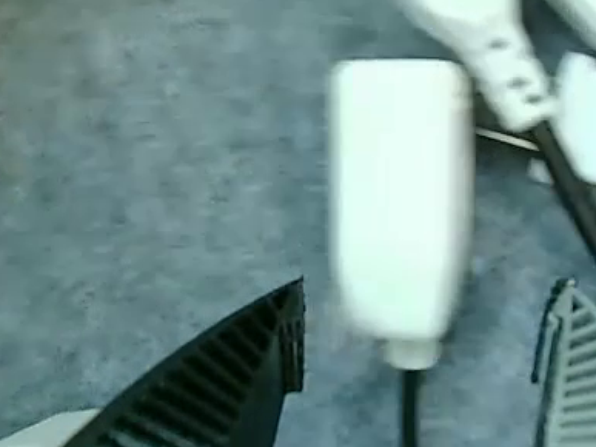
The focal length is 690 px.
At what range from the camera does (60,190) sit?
0.192 meters

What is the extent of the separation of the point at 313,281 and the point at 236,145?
0.129ft

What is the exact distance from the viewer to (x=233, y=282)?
0.577 feet

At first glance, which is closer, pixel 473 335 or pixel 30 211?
pixel 473 335

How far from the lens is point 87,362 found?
0.629 feet

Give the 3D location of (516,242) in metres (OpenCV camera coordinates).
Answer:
(0.048, 0.004, 0.151)

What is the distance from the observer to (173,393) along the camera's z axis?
0.333 feet

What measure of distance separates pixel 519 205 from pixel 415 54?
0.041 meters

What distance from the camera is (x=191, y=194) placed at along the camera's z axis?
180 millimetres

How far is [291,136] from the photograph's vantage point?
0.169m

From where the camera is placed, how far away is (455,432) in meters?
0.157

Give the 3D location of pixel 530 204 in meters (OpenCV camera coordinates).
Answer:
(0.051, -0.004, 0.150)

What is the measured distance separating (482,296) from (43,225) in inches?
4.73

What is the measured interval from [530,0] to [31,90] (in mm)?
132

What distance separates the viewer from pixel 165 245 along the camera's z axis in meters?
0.183
